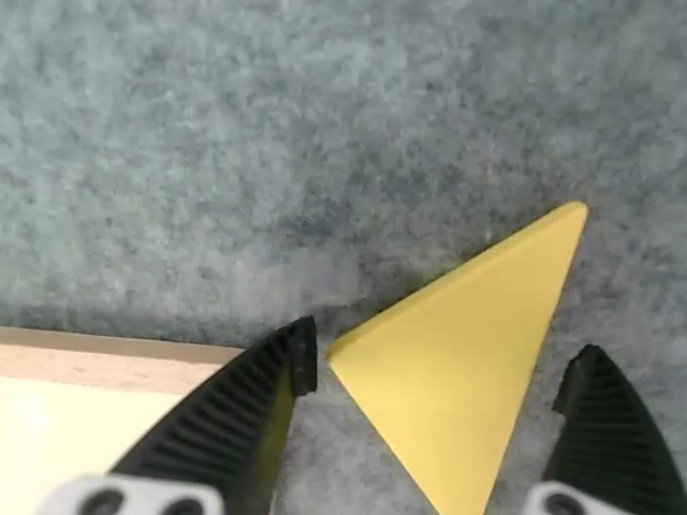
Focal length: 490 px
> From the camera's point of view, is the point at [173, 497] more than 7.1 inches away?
no
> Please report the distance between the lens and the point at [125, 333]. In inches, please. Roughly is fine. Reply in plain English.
In this image, the depth of the point at [125, 333] is roughly 5 inches.
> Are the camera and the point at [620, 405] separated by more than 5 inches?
no
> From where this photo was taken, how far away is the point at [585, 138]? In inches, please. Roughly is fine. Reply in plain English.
The depth of the point at [585, 138] is 4 inches.
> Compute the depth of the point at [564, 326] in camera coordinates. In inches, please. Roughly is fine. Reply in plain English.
Along the camera's viewing axis, the point at [564, 326] is 5 inches out.
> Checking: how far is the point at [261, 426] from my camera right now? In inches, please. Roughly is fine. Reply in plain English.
The point at [261, 426] has a depth from the camera of 4 inches.
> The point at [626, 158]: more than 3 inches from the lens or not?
yes
